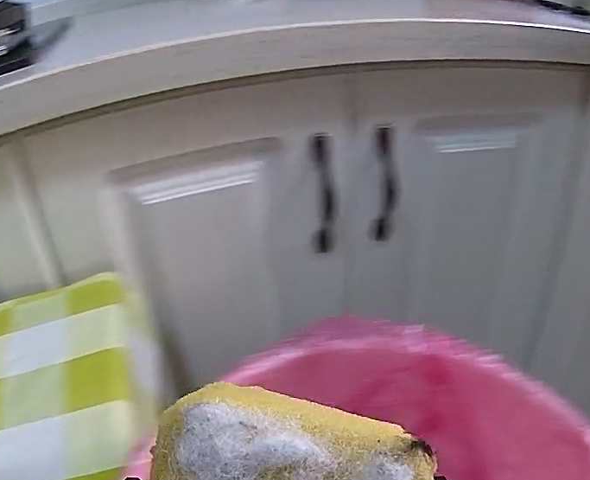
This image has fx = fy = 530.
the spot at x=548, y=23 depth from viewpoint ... 47cm
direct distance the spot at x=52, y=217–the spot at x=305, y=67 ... 25cm
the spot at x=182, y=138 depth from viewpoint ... 45cm
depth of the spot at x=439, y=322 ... 66cm
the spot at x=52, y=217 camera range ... 44cm
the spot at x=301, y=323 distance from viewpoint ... 60cm
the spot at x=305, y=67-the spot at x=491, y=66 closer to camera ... the spot at x=305, y=67
